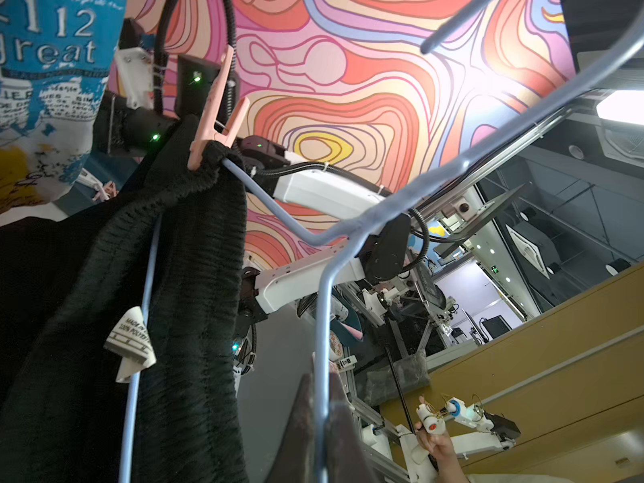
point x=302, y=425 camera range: 0.070 m
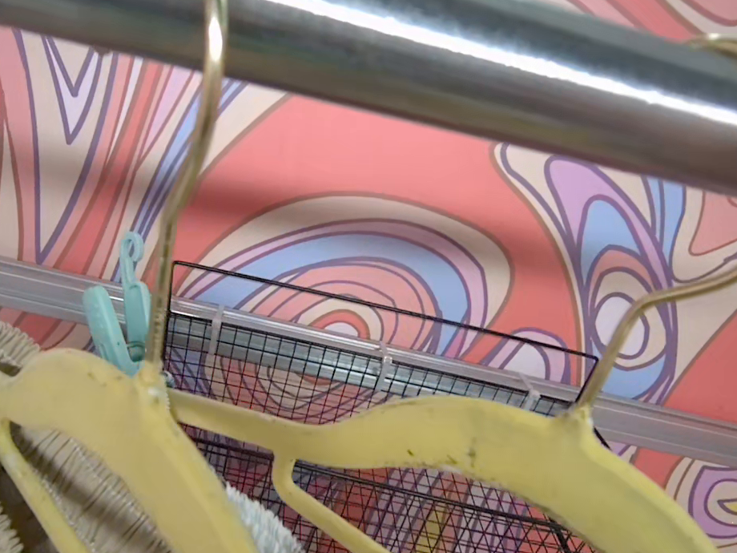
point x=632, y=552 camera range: 0.134 m
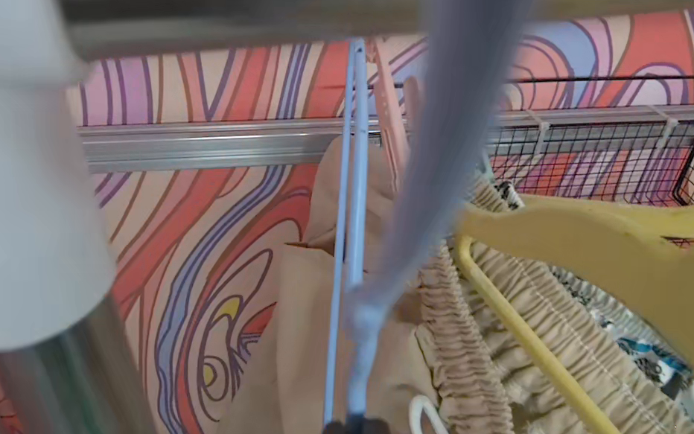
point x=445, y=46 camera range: 0.054 m
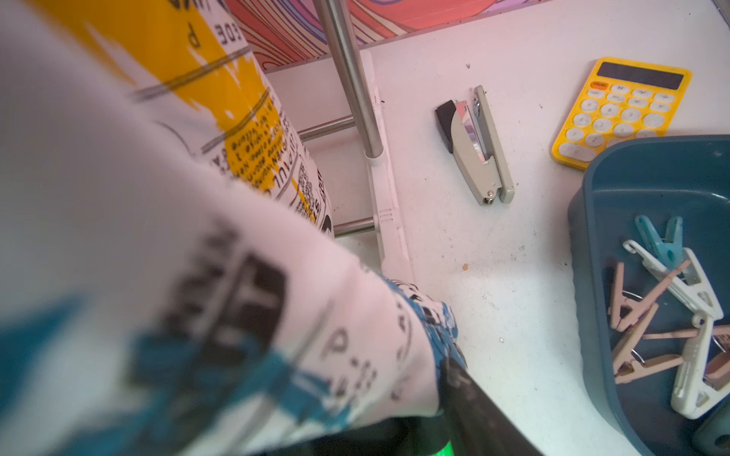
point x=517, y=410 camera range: 0.243 m
